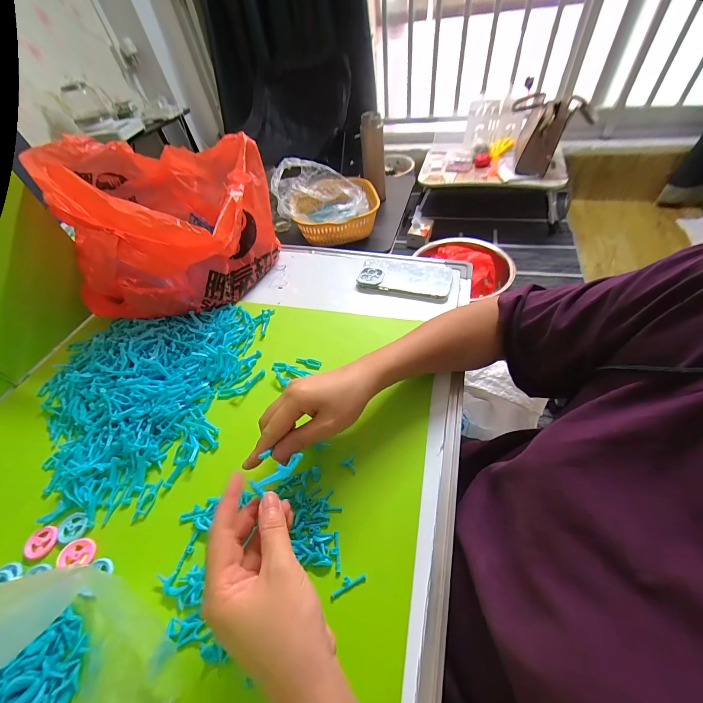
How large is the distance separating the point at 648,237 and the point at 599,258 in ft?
0.674

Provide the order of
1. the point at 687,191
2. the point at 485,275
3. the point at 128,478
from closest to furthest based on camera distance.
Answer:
the point at 128,478
the point at 485,275
the point at 687,191

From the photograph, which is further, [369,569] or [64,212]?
[64,212]

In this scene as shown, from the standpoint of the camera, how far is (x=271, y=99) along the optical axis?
51.15 inches

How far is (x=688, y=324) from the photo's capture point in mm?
210

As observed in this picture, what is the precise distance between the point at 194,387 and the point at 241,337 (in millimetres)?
103

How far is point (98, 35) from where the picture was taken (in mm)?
1121

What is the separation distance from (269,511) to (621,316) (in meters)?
0.333

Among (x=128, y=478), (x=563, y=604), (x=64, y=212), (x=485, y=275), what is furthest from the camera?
(x=485, y=275)

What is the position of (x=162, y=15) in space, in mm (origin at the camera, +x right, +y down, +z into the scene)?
(-759, -1354, 1235)

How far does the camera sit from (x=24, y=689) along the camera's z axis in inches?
9.34

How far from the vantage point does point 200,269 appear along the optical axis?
18.97 inches

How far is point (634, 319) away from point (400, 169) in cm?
144.8

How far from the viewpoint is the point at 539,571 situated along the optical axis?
0.216 meters

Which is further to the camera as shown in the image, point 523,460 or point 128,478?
point 128,478

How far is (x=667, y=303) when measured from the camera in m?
0.224

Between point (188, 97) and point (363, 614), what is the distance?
2.157 meters

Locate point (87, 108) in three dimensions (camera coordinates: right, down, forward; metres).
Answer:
(-0.926, -0.853, 1.076)

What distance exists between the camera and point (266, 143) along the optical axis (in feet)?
4.994

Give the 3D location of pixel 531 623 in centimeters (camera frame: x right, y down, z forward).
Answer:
(12.0, 18.2, 20.5)

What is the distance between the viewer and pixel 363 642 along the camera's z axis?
253mm

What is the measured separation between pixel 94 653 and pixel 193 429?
20.1 cm
